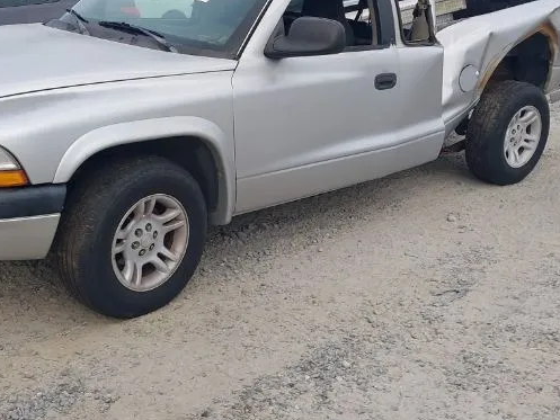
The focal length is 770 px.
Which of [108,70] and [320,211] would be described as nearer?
[108,70]

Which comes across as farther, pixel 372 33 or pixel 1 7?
pixel 1 7

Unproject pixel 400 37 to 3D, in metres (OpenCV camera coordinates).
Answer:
(0.75, -1.08, 4.87)

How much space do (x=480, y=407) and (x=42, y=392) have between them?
1.82 metres

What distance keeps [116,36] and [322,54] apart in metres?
1.13

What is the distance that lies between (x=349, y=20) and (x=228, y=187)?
156 centimetres

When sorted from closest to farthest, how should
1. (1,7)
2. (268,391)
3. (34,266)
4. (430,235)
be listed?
(268,391) → (34,266) → (430,235) → (1,7)

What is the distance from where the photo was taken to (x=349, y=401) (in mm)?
3255

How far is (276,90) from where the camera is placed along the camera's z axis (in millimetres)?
4026

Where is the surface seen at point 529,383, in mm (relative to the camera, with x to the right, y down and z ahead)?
(1084, 758, 3484)

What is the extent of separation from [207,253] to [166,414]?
1.62 meters

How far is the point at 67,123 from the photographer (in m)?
3.19

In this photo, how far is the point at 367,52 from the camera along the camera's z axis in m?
4.62

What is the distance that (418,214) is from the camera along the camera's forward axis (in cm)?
553

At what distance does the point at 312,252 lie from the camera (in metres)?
4.74

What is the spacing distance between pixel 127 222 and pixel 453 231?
2.52 meters

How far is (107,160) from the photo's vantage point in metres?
3.50

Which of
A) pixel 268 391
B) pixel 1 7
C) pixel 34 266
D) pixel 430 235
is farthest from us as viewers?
pixel 1 7

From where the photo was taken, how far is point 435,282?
447 cm

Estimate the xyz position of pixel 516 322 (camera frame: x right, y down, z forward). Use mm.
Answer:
(1197, 572, 4037)

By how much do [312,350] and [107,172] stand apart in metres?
1.26

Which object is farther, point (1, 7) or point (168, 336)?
point (1, 7)

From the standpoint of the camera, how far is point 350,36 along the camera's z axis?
473cm
